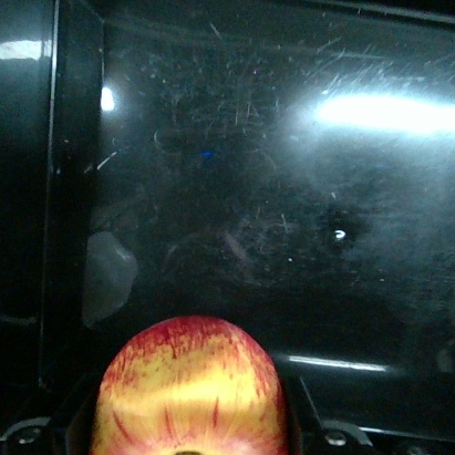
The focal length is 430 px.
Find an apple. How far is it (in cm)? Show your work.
Location: (189, 413)
Opposite edges: (95, 411), (286, 411)
Size in the image = 286 - 95 = 191 px
Actual size ≈ 5.8 cm
Distance = focal length × actual size / size in the image = 430 × 5.8 / 191 = 13.1 cm
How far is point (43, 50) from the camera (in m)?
0.185
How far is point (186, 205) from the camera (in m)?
0.214
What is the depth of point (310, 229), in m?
0.216
